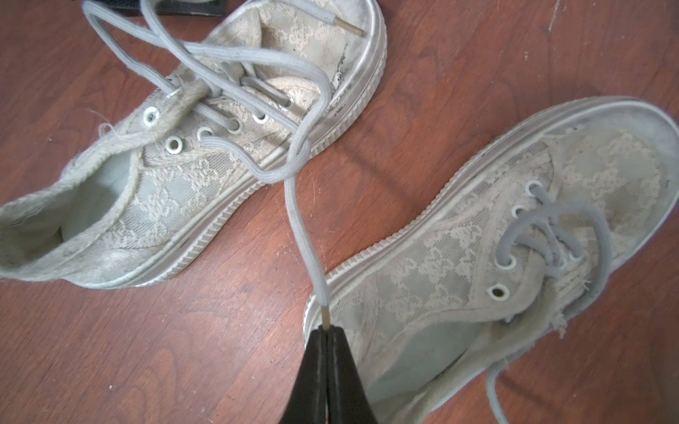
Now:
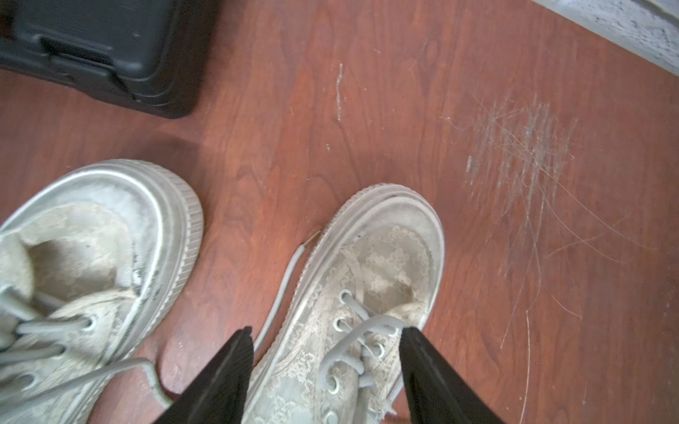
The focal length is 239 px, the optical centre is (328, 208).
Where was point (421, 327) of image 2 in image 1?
[613, 273]
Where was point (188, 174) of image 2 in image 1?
hidden
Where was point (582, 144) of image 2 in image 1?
out of view
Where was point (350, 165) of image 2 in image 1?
[545, 83]
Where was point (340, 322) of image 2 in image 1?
[520, 211]
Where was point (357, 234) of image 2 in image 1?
[572, 126]
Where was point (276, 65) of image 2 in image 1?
out of view
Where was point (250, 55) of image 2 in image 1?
out of view
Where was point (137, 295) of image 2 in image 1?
[330, 97]
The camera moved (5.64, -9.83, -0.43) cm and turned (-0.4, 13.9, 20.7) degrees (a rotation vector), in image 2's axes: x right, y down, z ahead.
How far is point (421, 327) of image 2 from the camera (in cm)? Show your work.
Match in image 1: (613, 273)
Lens distortion: small, but non-square pixels can throw off triangulation
Depth by eye ≈ 17.0 cm
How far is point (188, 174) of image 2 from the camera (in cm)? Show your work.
Match in image 1: hidden, so can't triangulate
Depth by eye ≈ 18.7 cm
